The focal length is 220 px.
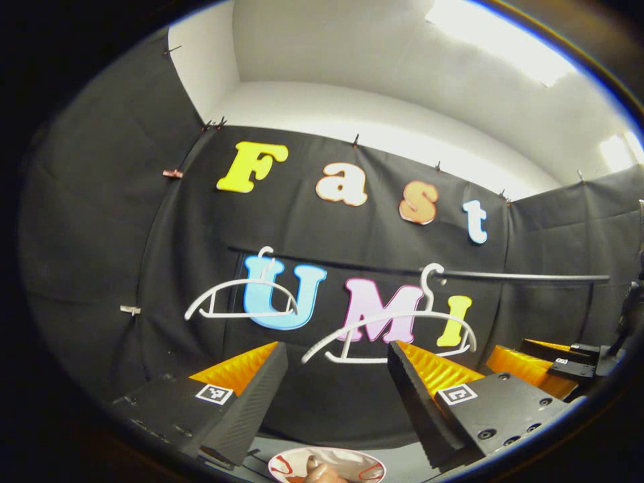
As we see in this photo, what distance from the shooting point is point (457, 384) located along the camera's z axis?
7.1cm

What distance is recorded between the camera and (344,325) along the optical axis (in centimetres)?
76.0

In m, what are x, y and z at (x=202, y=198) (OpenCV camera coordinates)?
(-0.568, -0.233, 0.890)

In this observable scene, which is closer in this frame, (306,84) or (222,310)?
(222,310)

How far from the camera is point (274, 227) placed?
86.0 cm

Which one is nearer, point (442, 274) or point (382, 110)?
point (442, 274)

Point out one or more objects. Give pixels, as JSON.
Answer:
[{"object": "rail", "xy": [512, 276]}]

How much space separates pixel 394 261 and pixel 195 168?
1.110 metres

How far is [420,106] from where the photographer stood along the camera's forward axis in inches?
60.81

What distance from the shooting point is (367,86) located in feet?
5.096

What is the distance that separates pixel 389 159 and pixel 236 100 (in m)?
1.727

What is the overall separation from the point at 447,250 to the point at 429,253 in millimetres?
86

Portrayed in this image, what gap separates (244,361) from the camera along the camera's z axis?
11.5 centimetres

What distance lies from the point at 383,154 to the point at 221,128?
0.969 metres

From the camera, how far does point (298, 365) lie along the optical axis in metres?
0.712

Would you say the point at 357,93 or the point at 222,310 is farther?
the point at 357,93

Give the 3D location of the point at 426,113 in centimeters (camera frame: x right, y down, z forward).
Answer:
(97.4, -141.6, 152.5)

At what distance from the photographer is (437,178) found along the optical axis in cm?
97.3
